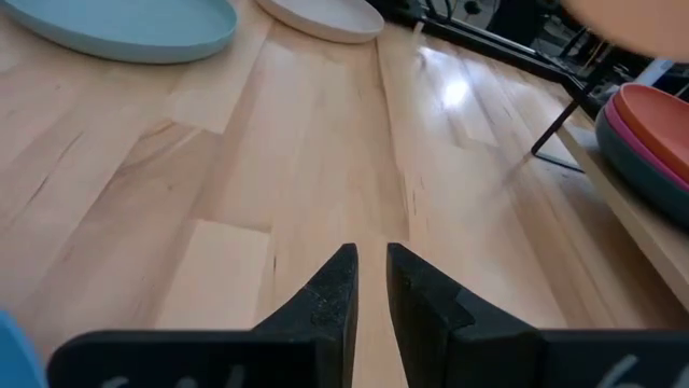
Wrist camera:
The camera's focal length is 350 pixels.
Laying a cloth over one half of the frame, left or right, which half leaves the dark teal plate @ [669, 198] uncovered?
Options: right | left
left

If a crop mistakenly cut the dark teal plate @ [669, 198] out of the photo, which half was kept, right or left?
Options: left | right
left

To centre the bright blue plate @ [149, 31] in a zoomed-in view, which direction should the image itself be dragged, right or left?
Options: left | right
right

